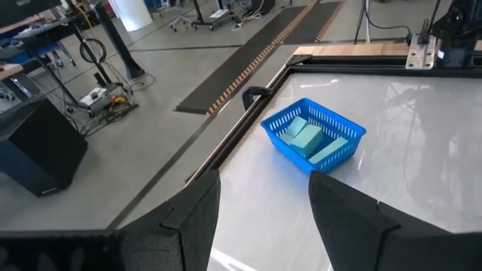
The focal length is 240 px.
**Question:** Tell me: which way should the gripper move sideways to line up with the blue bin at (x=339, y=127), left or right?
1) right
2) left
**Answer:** 1

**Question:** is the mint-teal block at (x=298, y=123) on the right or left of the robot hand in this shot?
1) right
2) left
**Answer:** 1

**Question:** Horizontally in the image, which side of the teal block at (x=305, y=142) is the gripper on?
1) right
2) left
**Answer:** 2

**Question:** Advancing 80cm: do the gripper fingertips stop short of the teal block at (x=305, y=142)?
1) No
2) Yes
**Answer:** 1

